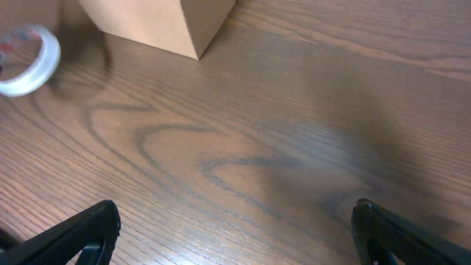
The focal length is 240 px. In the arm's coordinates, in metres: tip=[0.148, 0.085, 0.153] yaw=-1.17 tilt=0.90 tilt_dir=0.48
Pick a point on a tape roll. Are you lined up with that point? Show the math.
Tape roll: at (25, 83)
Going straight down, the gripper lands at: (249, 238)
Offset right in the image ≈ -0.242 m
Offset up in the image ≈ 0.154 m
Image right, in the arm's axes = (cos(yaw), sin(yaw)) = (cos(-1.17), sin(-1.17)) = (0.390, -0.921)
Image up, in the arm's axes = (-sin(yaw), cos(yaw)) = (0.921, 0.390)
Move = offset right · image right + offset up · image up = -0.242 · (0.390, -0.921) + 0.154 · (0.921, 0.390) = (0.047, 0.283) m
Goal = tip + move = (0.148, 0.085) + (0.047, 0.283) = (0.195, 0.368) m
Distance to move = √(0.047² + 0.283²) = 0.287 m
Lined up (within 0.02 m)? 0.287 ≥ 0.02, so no
